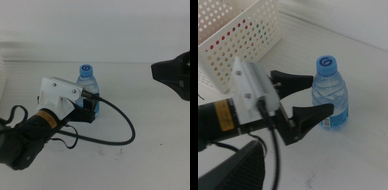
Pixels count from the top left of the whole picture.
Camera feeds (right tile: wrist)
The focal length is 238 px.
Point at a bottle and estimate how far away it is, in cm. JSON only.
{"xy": [330, 95], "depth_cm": 38.4}
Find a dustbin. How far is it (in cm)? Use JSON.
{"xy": [218, 42], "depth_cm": 48.0}
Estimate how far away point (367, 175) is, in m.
0.410
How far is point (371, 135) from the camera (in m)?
0.458
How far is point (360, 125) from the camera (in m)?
0.474
